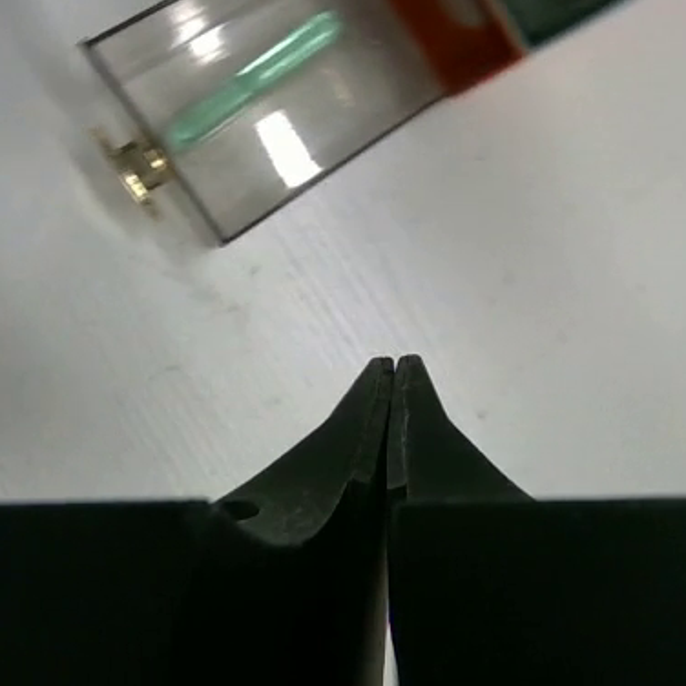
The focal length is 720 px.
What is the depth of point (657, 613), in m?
0.03
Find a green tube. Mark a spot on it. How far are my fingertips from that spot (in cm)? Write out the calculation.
Where the fingertips would meet: pixel (397, 376), depth ≈ 14.9 cm
Green tube: pixel (210, 114), depth ≈ 30.5 cm
Forward = object depth - fingertip depth = 30.5 - 14.9 = 15.6 cm
Right of the fingertips ≈ -8.5 cm
Down from the fingertips ≈ -9.1 cm
Straight-line distance = sqrt(forward^2 + right^2 + down^2) = sqrt(15.6^2 + (-8.5)^2 + (-9.1)^2) = 20.0 cm
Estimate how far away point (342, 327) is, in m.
0.33
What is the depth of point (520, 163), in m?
0.36
